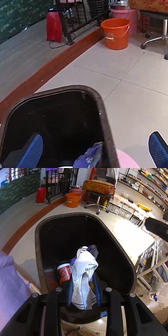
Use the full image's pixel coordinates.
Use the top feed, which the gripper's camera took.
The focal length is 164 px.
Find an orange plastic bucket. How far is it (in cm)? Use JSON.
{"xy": [116, 33], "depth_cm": 148.0}
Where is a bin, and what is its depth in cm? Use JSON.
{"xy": [11, 117], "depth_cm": 30.9}
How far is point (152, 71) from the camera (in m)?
1.28
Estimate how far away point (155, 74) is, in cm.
124.4
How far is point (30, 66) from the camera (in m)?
1.37
